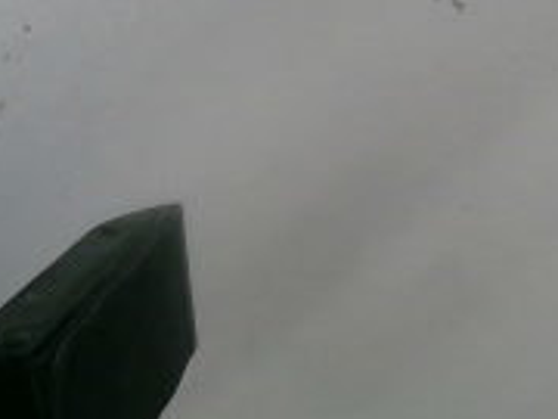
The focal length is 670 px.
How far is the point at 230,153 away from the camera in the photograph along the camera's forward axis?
0.698 feet

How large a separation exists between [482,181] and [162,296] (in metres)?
0.140

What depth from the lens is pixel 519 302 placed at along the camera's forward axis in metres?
0.209

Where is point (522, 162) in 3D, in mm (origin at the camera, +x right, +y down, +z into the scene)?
(78, -15, 205)

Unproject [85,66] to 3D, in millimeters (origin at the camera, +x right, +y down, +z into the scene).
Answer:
(-57, -43, 214)

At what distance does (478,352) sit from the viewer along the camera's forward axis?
0.695ft

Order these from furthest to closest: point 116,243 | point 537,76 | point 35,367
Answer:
point 537,76, point 116,243, point 35,367

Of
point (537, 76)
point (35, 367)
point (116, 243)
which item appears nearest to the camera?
point (35, 367)

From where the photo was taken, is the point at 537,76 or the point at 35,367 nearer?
the point at 35,367

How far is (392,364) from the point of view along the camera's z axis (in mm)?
215

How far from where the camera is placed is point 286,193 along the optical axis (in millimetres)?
213

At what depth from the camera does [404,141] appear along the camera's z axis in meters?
0.208

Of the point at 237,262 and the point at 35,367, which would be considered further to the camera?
the point at 237,262

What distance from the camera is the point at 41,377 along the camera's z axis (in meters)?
0.067

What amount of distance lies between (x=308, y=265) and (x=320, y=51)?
67mm

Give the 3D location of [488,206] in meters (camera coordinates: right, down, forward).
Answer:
(0.067, -0.001, 0.208)

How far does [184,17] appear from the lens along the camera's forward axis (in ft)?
0.691

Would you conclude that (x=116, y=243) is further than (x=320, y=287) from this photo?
No

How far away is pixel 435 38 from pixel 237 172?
0.245 ft

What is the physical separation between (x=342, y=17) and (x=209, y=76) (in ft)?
0.147

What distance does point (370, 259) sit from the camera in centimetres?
21.2

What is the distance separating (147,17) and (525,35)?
0.385 ft

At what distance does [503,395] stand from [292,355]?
0.230ft
